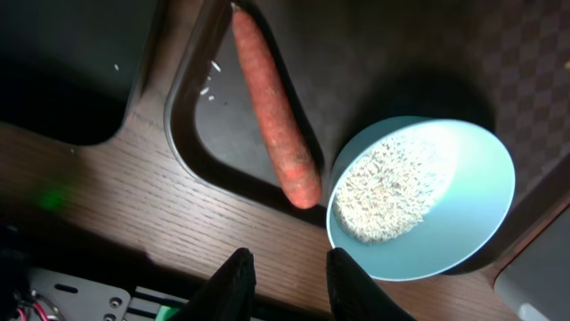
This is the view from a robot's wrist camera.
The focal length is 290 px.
Which one's closer to the fingers, the carrot at x=286, y=145 or the brown tray at x=443, y=61?
Answer:
the carrot
